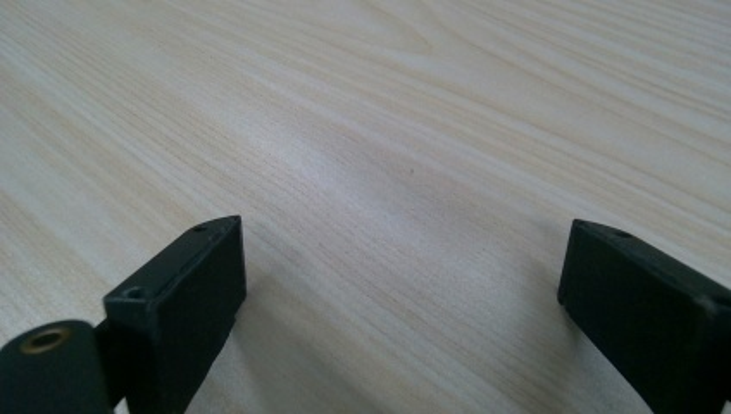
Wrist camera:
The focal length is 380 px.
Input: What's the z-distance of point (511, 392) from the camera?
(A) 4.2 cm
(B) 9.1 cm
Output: B
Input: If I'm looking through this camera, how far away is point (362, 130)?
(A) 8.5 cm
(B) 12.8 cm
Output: B
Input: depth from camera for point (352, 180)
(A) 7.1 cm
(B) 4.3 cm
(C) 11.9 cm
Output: C
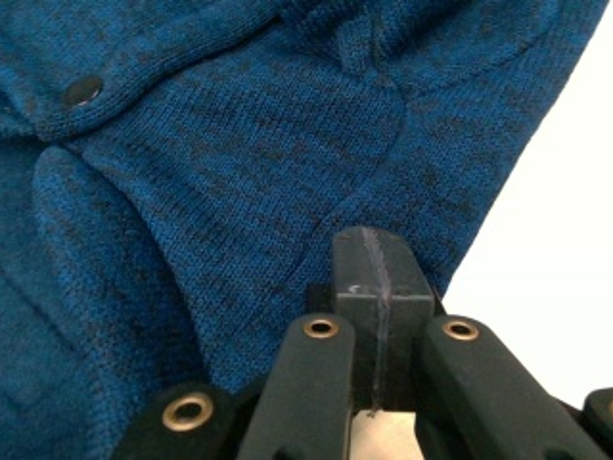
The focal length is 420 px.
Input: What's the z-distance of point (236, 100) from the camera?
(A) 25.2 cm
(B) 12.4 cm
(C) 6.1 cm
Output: B
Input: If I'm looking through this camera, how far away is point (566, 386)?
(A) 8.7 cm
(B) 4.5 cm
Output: A
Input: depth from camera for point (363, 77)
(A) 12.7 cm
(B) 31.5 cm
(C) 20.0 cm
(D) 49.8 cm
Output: A
